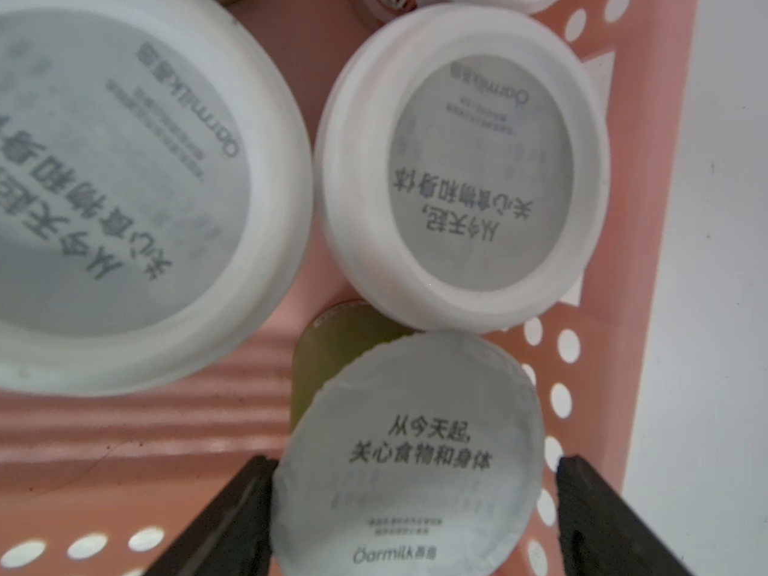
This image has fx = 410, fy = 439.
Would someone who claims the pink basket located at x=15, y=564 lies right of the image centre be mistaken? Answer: Yes.
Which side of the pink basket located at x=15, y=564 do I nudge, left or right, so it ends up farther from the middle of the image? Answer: Right.
